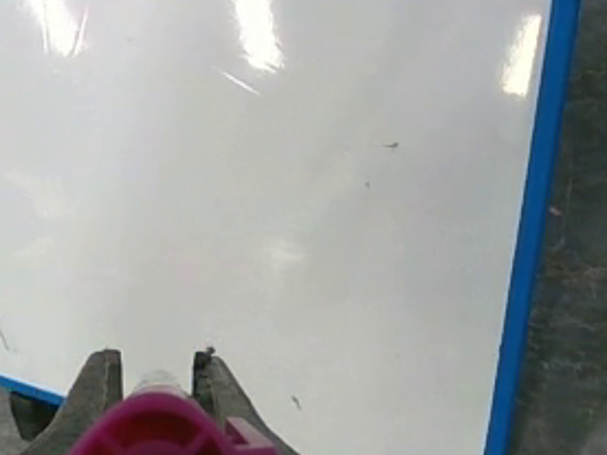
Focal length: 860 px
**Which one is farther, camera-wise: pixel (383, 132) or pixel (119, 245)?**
pixel (119, 245)

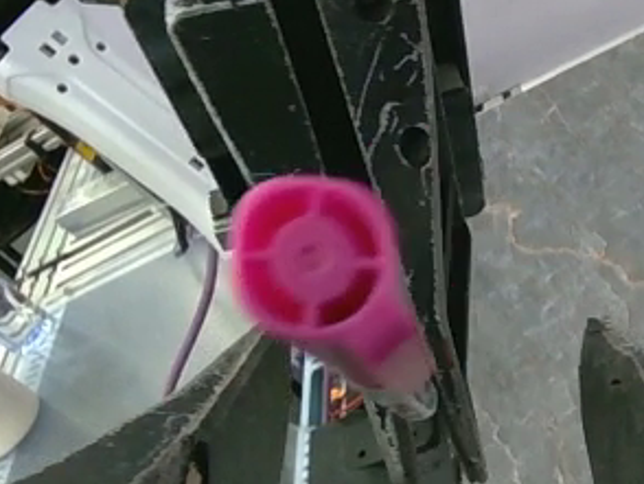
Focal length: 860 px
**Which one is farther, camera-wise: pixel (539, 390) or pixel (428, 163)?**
pixel (539, 390)

